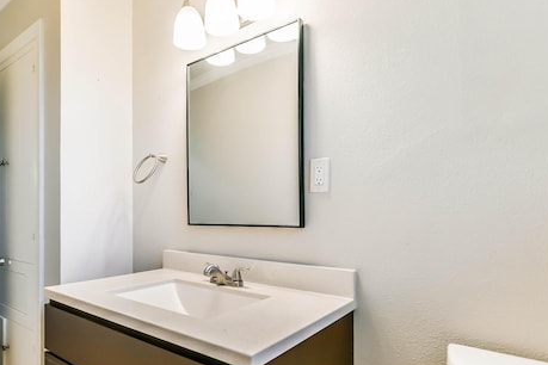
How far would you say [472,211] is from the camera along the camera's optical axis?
0.88 metres

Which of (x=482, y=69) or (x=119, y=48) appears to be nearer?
(x=482, y=69)

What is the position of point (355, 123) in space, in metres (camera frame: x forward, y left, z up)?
(1.05, -0.23, 0.17)

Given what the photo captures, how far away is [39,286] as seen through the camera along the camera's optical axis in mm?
1353

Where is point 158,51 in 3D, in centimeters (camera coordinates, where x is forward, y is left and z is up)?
(155, 53, 59)

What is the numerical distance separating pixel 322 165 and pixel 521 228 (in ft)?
1.67

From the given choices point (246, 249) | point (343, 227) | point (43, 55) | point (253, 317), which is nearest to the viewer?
point (253, 317)

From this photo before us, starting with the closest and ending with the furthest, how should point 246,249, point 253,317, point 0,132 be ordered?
point 253,317
point 246,249
point 0,132

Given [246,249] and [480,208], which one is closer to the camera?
[480,208]

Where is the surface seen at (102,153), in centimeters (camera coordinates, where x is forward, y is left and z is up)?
(149, 78, 13)

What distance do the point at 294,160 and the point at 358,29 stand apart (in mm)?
419

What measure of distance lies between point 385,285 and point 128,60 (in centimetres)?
151

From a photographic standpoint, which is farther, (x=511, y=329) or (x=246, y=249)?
(x=246, y=249)

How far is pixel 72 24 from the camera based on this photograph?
142 centimetres

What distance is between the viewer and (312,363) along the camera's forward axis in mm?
763

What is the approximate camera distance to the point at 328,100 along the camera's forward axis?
3.61ft

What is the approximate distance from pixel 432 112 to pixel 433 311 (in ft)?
1.68

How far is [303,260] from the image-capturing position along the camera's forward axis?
3.63 feet

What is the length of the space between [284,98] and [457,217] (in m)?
0.62

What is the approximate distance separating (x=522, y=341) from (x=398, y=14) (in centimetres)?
87

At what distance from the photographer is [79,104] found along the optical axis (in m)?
1.42

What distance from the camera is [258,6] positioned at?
3.71 ft

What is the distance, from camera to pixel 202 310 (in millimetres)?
1115
